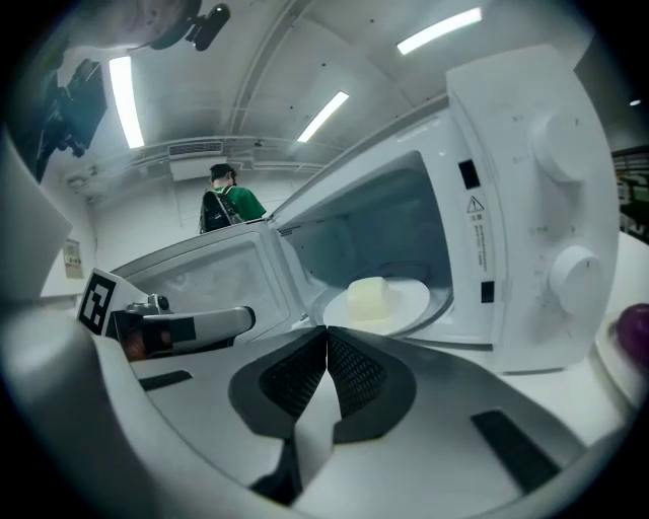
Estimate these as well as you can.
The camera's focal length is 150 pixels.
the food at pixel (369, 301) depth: 183 millimeters
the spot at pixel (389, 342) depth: 76 millimeters
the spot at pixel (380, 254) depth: 435 millimeters
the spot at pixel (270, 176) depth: 3322 millimeters
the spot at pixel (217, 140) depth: 1944 millimeters
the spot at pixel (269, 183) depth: 3289 millimeters
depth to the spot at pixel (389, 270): 360 millimeters
